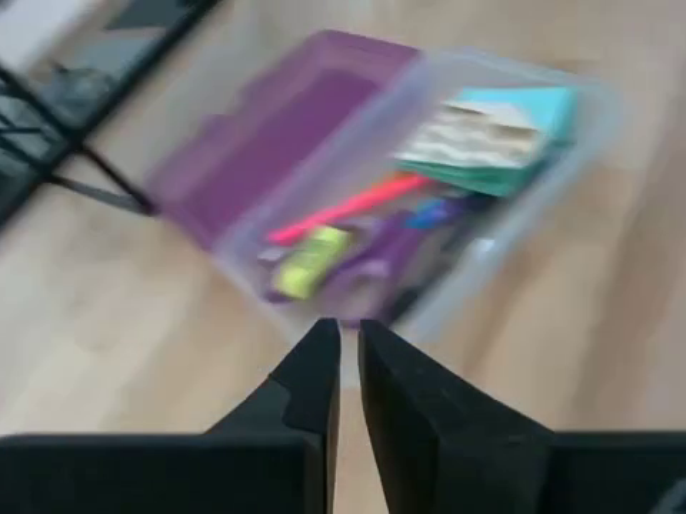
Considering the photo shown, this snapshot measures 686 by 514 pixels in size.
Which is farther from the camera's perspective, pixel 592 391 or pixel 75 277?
pixel 75 277

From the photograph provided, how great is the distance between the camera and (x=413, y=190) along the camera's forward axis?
288mm

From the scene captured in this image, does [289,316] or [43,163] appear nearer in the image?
[289,316]

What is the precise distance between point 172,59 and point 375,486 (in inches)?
20.45

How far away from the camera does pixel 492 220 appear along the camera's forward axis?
24.7 cm

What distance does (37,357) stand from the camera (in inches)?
12.59

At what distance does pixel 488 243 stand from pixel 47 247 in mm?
374

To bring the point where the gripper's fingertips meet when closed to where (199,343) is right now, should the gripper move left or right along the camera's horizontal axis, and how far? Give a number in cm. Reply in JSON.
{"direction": "left", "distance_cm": 9.1}

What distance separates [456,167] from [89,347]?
269 millimetres

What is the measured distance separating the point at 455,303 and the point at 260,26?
0.411m

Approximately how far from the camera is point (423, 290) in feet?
0.804

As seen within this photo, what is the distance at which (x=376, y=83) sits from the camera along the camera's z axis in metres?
0.365

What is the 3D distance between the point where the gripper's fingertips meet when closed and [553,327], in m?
0.148

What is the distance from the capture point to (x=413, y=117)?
32.8 cm

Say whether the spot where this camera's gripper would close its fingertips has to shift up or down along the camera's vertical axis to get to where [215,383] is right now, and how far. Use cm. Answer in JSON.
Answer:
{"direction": "down", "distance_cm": 5.3}

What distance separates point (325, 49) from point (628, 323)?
1.040 ft

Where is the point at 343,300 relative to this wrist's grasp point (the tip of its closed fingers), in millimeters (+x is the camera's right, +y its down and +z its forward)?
(-2, 4, 149)

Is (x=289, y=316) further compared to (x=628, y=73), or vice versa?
(x=628, y=73)

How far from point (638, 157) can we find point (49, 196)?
497 millimetres

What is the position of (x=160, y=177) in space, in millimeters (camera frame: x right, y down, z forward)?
(-148, -64, 364)

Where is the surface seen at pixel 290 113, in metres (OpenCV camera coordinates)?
(-0.044, -0.119, 0.383)

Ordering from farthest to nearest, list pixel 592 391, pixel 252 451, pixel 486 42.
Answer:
pixel 486 42, pixel 592 391, pixel 252 451

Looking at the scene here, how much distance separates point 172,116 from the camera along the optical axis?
0.456 m

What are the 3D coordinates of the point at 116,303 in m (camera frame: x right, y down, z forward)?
(-0.166, 0.034, 0.325)

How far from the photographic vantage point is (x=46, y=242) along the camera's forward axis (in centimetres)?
40.2

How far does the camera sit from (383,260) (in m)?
0.259

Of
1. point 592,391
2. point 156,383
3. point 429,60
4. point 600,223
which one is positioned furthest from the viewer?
point 429,60
